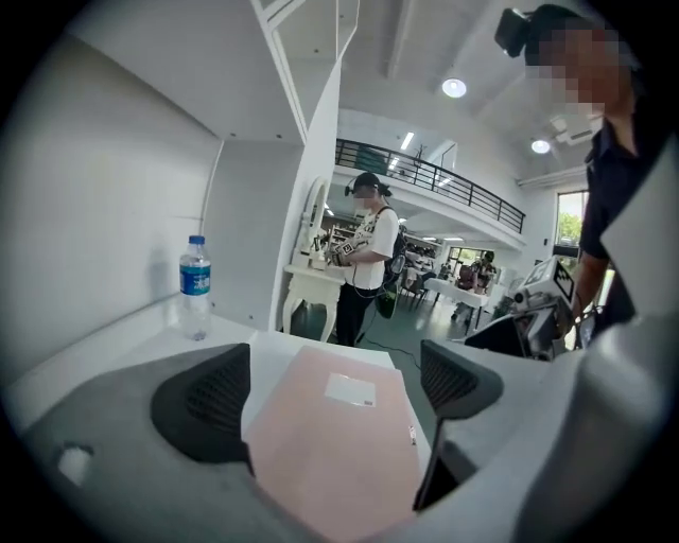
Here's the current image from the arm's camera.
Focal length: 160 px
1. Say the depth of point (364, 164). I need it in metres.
3.889 metres
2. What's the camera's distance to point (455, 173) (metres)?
3.688 metres
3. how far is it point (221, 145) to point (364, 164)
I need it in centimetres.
446.0 centimetres
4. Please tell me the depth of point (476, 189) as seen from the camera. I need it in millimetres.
3616 millimetres
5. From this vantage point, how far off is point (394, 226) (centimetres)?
105.1 centimetres
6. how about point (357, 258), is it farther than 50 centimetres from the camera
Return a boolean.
true
